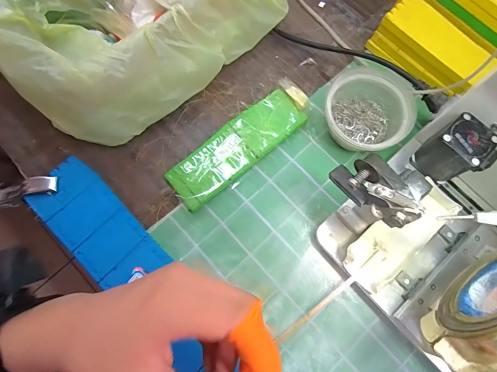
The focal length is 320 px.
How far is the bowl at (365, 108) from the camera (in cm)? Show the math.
Edge pixels: (324, 108), (417, 108)
True size ≈ 11.0 cm
Size in pixels = 417 - 324 = 93 px
Depth = focal length · true size / size in pixels = 320 · 11.0 / 93 = 37.8 cm
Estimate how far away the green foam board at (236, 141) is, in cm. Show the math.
Edge pixels: (177, 195), (302, 92)
True size ≈ 19.4 cm
Size in pixels = √((302 - 177)² + (195 - 92)²) = 162 px
Depth = focal length · true size / size in pixels = 320 · 19.4 / 162 = 38.3 cm
